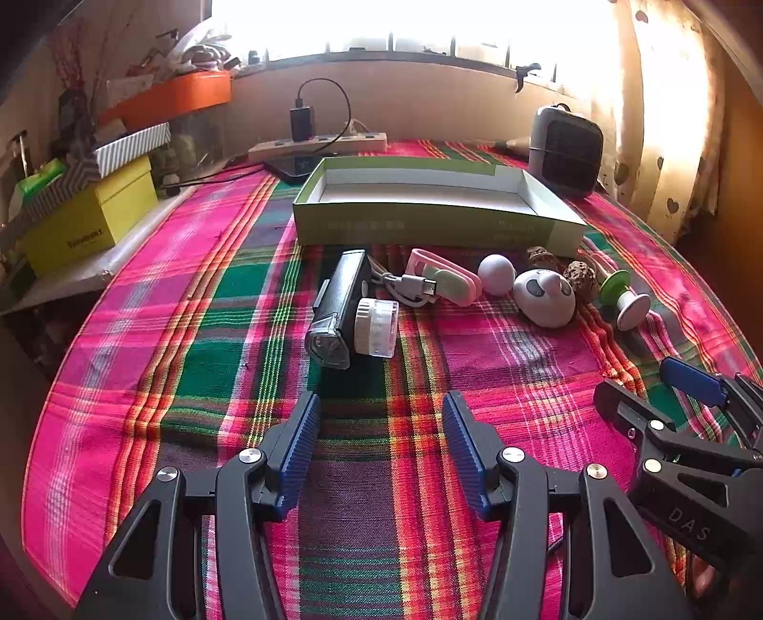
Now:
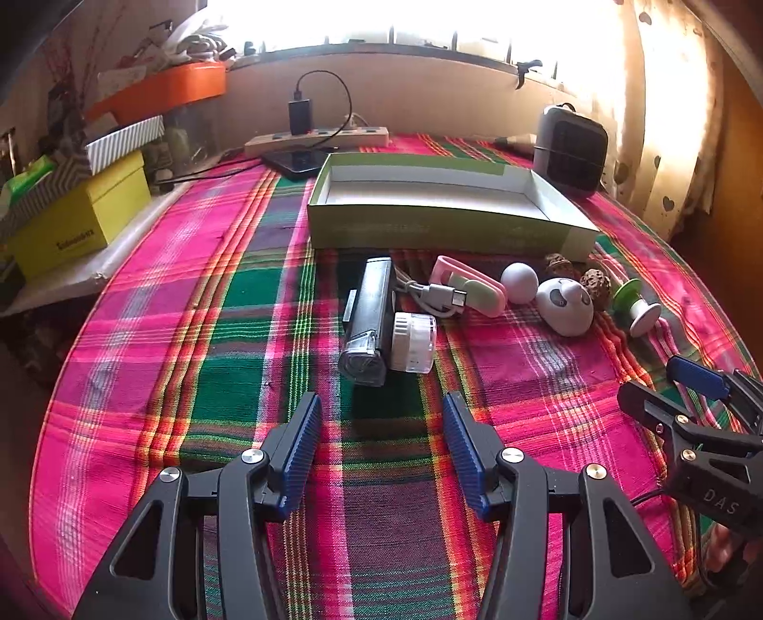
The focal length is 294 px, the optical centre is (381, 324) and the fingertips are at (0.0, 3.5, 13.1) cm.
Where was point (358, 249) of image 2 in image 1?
[344, 246]
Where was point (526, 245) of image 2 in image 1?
[514, 241]
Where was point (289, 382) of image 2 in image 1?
[264, 363]
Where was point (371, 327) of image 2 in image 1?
[335, 310]
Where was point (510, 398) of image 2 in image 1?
[477, 385]
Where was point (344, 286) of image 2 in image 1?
[323, 278]
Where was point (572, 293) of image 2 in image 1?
[550, 283]
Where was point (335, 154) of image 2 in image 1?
[330, 158]
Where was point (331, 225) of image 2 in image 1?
[317, 223]
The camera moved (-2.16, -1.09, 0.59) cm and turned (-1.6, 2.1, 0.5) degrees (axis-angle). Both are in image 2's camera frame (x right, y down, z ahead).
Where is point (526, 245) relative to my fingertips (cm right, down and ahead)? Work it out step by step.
In image 1: (514, 241)
Lens distortion: too large to triangulate
Depth ≈ 20.8 cm
Right of the camera ≈ 11.5 cm
Down from the camera ≈ -6.2 cm
From the fingertips = (right, down, depth) − fingertips = (11.5, -6.2, 20.8) − (0.0, 3.5, 13.1) = (11.5, -9.7, 7.7) cm
Between the fingers? no
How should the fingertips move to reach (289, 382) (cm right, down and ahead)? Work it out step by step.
In image 1: (264, 363)
Lens distortion: too large to triangulate
Depth ≈ 13.6 cm
Right of the camera ≈ -4.5 cm
Down from the camera ≈ 2.8 cm
From the fingertips = (right, down, depth) − fingertips = (-4.5, 2.8, 13.6) − (0.0, 3.5, 13.1) = (-4.5, -0.7, 0.5) cm
Between the fingers? maybe
